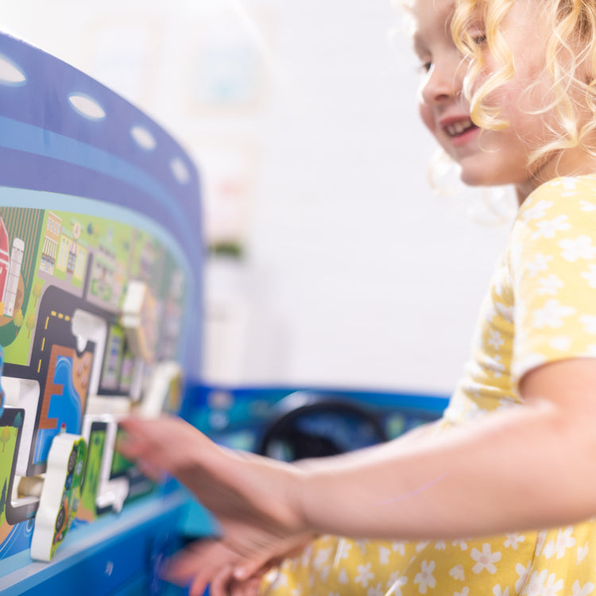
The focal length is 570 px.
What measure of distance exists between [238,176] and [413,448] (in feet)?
4.84

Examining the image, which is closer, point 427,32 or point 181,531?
point 427,32

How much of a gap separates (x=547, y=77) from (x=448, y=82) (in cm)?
8

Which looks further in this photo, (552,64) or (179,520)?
(179,520)

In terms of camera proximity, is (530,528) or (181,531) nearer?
(530,528)

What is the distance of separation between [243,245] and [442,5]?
1167 mm

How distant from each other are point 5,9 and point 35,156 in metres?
0.13

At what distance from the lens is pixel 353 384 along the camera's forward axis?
136 centimetres

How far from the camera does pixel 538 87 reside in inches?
15.7

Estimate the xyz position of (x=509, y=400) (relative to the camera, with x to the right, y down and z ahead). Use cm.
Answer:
(15, 7, 40)

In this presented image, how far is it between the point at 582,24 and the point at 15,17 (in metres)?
0.44

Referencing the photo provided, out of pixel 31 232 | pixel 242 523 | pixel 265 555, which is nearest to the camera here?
pixel 242 523

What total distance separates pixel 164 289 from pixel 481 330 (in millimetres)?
373

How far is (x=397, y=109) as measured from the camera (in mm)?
1482

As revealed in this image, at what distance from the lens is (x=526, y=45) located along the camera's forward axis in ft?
1.30

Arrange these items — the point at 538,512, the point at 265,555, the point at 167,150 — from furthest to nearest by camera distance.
1. the point at 167,150
2. the point at 265,555
3. the point at 538,512

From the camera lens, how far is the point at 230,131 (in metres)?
1.71

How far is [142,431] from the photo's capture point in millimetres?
291

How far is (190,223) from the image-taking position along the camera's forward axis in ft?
2.49

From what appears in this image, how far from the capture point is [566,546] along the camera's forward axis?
14.4 inches

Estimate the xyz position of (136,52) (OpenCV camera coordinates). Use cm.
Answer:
(-51, -77, 180)

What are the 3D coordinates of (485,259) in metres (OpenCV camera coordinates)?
(0.44, -0.09, 1.34)

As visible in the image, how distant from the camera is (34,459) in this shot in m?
0.41
